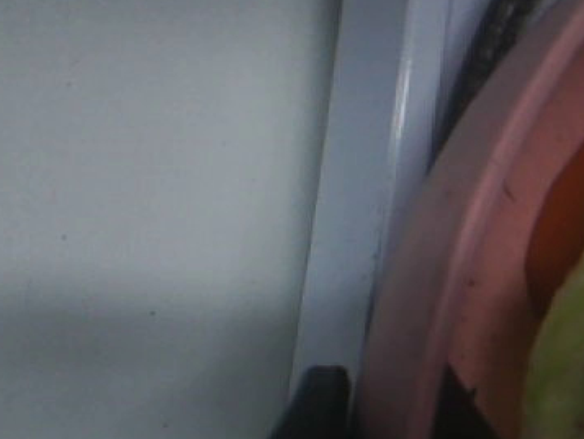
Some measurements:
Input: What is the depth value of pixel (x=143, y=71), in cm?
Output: About 17.2 cm
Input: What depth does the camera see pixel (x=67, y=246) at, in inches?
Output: About 6.6 in
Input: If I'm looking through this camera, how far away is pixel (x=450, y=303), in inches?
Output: About 3.4 in
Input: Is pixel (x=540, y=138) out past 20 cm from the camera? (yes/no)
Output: No
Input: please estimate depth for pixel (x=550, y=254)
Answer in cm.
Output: About 11.3 cm
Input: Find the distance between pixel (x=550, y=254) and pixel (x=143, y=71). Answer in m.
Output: About 0.096 m
